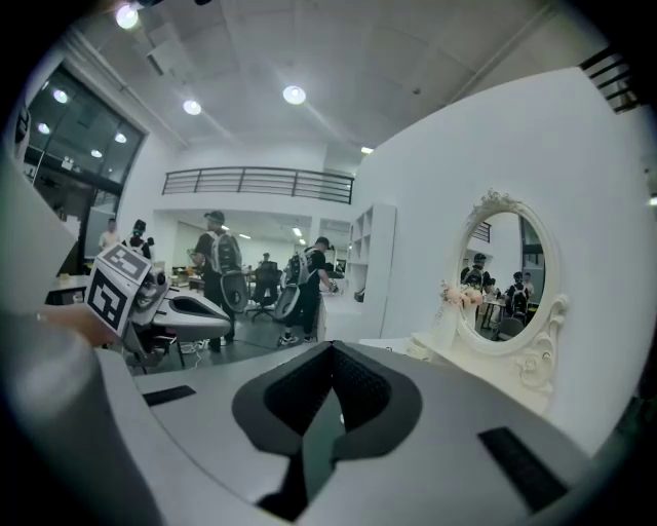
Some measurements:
[request] Could you figure out which of the surface at column 234, row 137 and the surface at column 427, row 241 is farther away?
[reply] surface at column 234, row 137
[request] Does the surface at column 317, row 179 fall at a range of less than 17ft from the camera? True or false?
[reply] True
[request] Distance of the surface at column 286, row 216 from the lens? Measure in feet.
[reply] 11.6
[request] What depth would a depth sensor at the camera report for the surface at column 267, row 149? Measure in feet.
[reply] 11.2
[request] Does the surface at column 355, row 317 lie farther from the camera than the surface at column 413, row 308? True or false?
[reply] True
